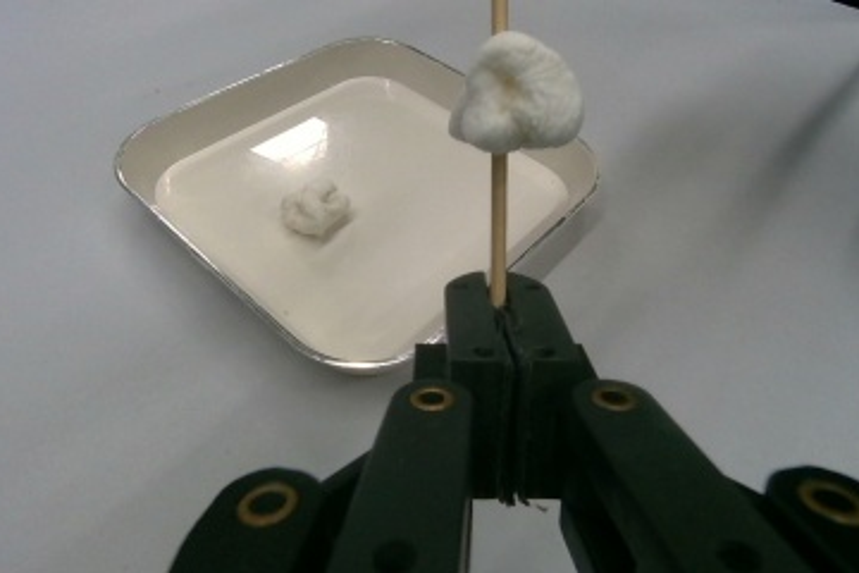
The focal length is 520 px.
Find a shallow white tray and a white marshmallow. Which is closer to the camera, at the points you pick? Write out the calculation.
Shallow white tray: at (340, 115), depth ≈ 24.7 cm
White marshmallow: at (518, 111), depth ≈ 8.7 cm
Compare the depths: 8.7 < 24.7
Answer: white marshmallow
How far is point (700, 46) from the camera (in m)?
0.330
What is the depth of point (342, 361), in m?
0.149
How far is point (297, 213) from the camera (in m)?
0.191
